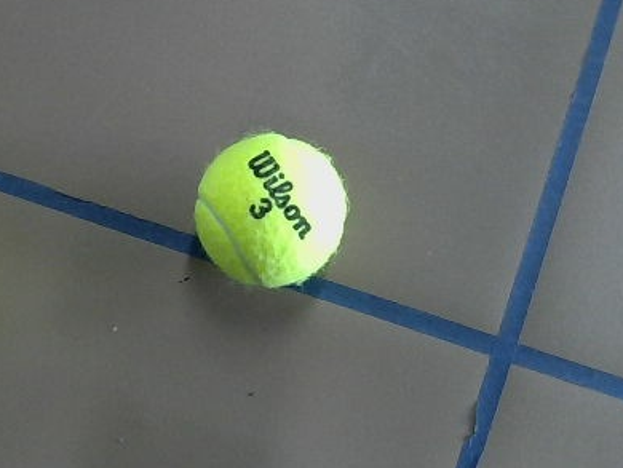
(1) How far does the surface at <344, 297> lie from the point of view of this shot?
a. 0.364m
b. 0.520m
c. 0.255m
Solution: a
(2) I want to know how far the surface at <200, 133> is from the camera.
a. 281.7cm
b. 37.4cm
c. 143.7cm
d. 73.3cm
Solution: b
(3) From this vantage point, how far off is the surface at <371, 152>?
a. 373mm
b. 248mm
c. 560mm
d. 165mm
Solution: a
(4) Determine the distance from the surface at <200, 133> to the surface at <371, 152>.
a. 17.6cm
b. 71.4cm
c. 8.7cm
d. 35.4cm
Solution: c
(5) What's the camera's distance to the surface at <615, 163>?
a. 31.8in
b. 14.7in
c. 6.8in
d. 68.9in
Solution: b
